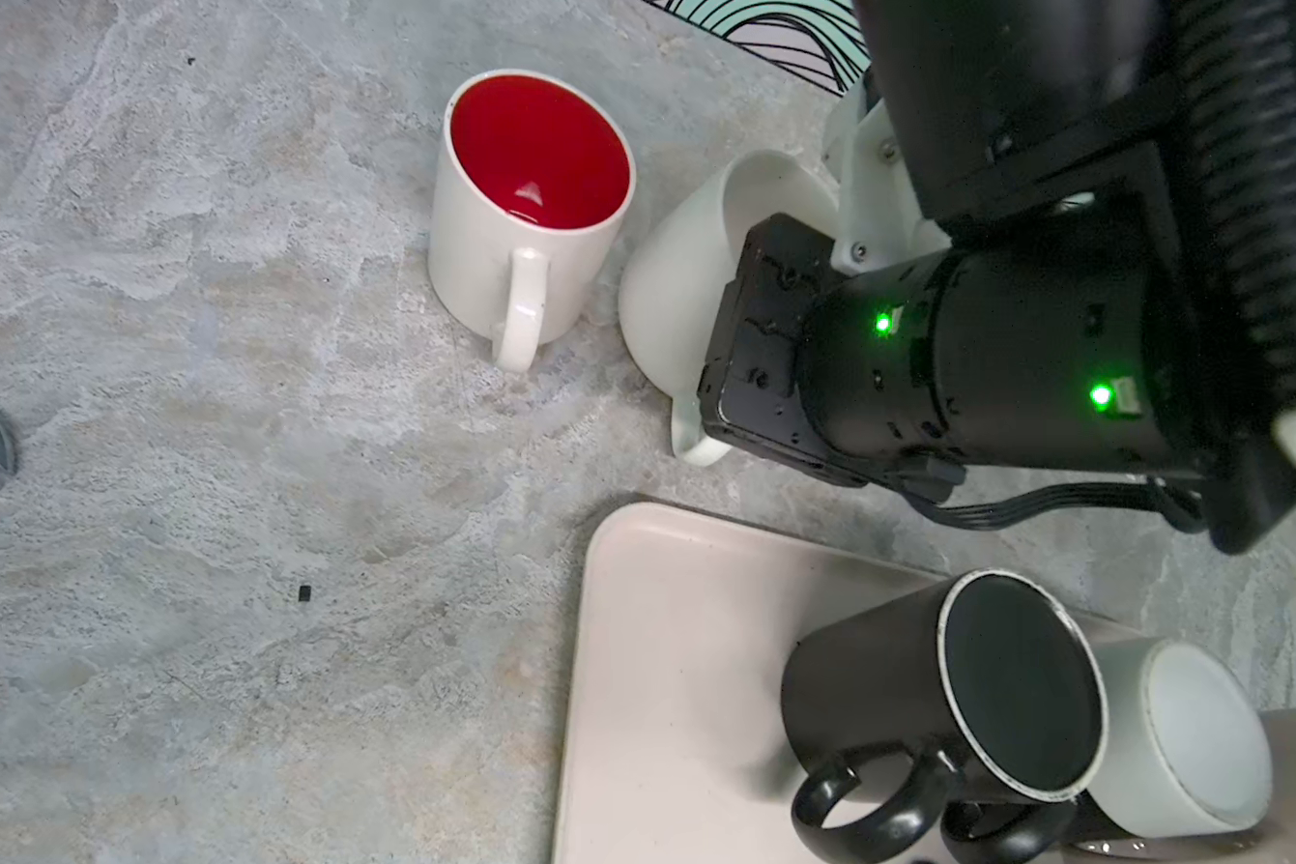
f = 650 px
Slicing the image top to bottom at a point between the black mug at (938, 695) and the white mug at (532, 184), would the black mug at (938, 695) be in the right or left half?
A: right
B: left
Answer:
A
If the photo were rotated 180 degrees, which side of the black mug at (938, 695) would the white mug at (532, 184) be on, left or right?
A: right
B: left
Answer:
A
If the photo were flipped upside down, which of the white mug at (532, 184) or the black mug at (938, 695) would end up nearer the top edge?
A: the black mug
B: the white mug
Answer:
A
